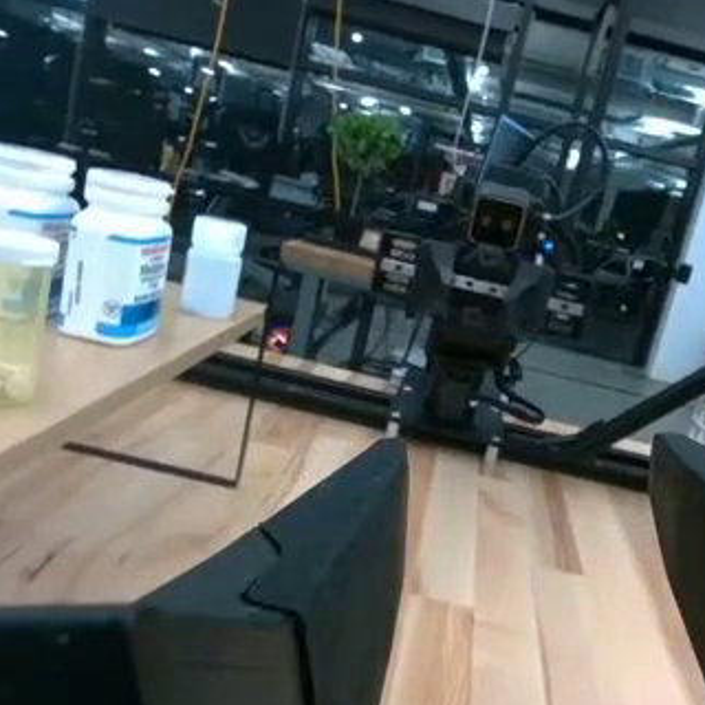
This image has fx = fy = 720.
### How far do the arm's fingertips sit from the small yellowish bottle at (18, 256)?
0.222 meters

